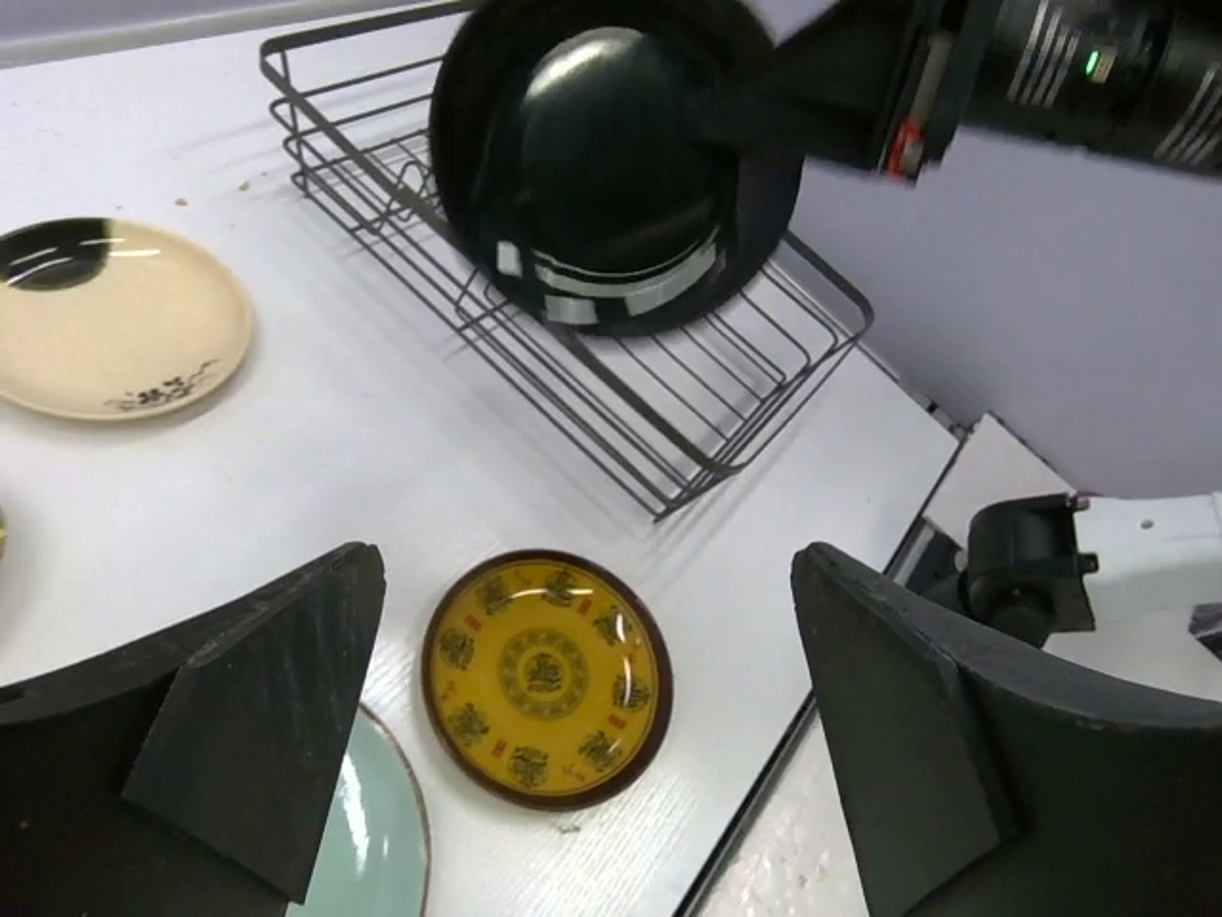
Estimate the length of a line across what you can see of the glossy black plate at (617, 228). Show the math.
Real span ~ 14.7 cm
Edge pixels: (434, 168), (800, 168)
Span in the image = 800 - 434 = 366 px
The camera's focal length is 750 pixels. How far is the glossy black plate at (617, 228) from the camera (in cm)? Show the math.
Distance from the camera = focal length * real span / span in the image = 750 * 14.7 / 366 = 30.1 cm
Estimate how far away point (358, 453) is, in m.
0.468
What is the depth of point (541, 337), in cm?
58.1
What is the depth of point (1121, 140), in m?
0.264
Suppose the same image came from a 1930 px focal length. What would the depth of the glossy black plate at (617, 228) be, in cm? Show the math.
Distance from the camera = focal length * real span / span in the image = 1930 * 14.7 / 366 = 77.5 cm
